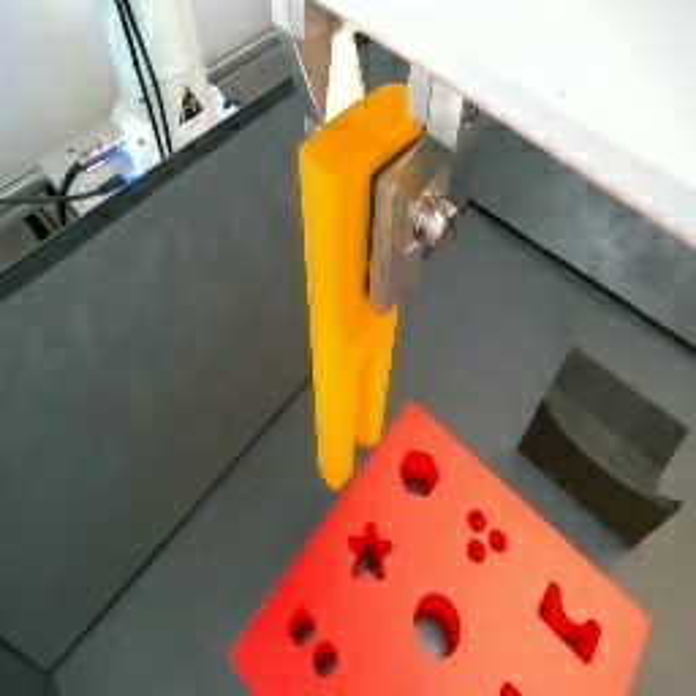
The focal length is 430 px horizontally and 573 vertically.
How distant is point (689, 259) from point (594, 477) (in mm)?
268

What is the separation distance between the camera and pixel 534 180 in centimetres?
58.1

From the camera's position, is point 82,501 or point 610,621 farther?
point 82,501

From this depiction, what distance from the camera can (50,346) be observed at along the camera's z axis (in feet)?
1.14

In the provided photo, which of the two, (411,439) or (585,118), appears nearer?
(585,118)

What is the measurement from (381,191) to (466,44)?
0.05 m

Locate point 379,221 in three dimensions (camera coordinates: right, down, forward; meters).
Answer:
(0.011, -0.028, 0.124)

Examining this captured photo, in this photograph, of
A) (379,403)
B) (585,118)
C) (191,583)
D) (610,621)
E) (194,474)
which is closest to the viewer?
(585,118)

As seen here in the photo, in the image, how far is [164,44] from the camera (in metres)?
0.49

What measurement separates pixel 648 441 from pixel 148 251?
0.51m

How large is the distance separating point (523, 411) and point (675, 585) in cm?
17.2

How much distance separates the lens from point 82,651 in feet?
1.19

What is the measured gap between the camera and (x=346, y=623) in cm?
32.6

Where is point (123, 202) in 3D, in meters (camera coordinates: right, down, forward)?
(-0.202, -0.104, 0.395)

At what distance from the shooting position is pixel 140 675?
0.35m

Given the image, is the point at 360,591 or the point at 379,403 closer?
the point at 379,403

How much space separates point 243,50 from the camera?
2.970ft

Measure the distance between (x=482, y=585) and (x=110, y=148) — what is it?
64.3 centimetres

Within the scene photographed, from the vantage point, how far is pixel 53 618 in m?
0.35

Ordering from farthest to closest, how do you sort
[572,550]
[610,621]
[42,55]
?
1. [42,55]
2. [572,550]
3. [610,621]

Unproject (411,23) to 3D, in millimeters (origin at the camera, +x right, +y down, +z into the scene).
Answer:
(14, -47, 80)

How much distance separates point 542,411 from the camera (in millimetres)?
398

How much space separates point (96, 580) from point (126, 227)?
237 millimetres
